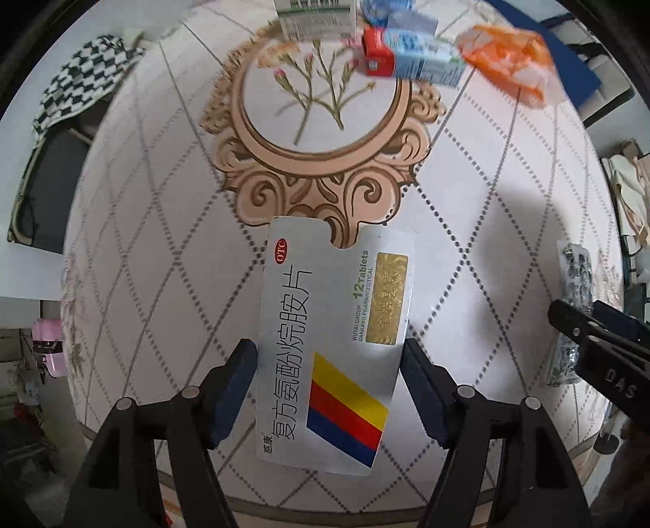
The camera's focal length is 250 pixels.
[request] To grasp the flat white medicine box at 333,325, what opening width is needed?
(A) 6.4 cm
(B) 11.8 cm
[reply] A
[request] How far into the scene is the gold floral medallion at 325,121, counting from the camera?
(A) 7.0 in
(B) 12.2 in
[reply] A
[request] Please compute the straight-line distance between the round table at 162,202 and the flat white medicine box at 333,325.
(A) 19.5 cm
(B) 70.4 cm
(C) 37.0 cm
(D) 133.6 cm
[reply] A
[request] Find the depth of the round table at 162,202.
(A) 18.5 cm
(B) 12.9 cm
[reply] A
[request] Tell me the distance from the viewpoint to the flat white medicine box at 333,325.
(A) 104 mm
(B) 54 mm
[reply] A
